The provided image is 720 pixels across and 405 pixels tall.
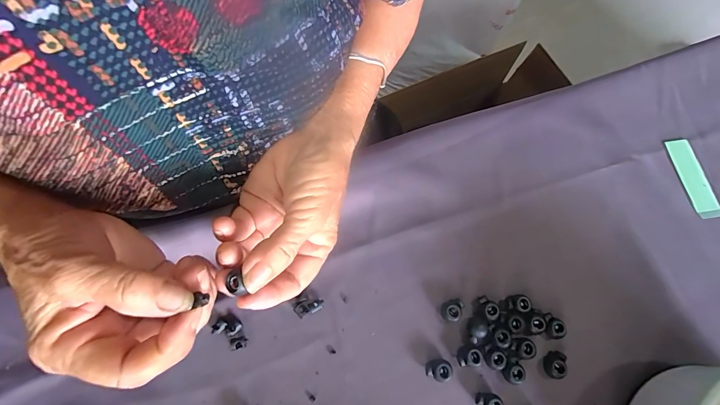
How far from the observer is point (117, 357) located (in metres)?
0.17

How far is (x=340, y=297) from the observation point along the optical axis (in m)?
0.28

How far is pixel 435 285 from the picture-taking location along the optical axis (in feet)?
0.93

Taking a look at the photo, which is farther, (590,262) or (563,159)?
(563,159)

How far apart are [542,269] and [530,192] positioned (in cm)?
7.1

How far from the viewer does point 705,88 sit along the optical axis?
0.36 meters

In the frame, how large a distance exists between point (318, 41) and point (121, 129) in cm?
12.4

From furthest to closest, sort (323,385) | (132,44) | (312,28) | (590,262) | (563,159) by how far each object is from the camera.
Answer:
(563,159) > (590,262) > (323,385) > (312,28) > (132,44)

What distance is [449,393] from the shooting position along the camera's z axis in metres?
0.26

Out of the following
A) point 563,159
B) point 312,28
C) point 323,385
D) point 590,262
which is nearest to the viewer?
point 312,28

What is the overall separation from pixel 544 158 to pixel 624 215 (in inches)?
3.35

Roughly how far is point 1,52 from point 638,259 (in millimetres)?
433

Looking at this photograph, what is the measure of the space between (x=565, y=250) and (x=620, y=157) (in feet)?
0.37

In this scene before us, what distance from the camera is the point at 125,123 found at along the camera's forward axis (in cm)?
19.1

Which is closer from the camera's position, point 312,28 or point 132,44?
point 132,44

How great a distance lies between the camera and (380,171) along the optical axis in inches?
11.92

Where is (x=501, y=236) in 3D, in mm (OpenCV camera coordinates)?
(124, 30, 301)

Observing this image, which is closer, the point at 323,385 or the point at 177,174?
the point at 177,174

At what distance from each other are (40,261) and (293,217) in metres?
0.12

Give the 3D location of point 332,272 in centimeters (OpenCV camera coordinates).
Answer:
(-2.2, 5.8, 28.2)

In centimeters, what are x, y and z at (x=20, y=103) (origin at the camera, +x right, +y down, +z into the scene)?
(-15.3, -4.5, 15.5)

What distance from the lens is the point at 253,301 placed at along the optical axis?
0.20m

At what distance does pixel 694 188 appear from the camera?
12.63 inches
